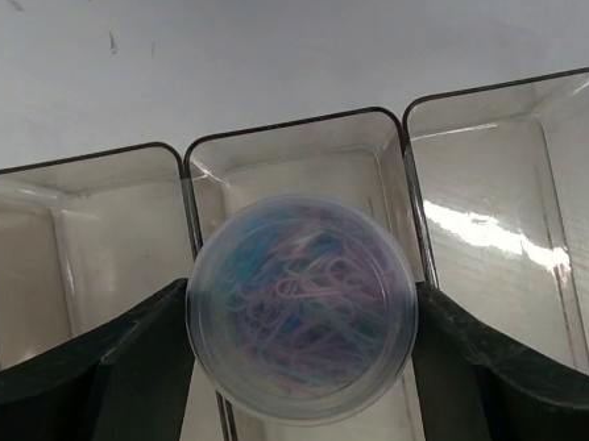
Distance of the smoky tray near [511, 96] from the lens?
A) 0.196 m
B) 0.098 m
A)
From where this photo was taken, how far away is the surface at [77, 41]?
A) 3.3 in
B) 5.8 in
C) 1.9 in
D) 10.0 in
D)
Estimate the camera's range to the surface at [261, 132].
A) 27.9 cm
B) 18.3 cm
B)
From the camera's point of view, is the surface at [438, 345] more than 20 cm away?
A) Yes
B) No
B)
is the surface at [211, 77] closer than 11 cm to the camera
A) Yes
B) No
B)
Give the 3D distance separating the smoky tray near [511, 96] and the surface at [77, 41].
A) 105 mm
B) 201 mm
B)
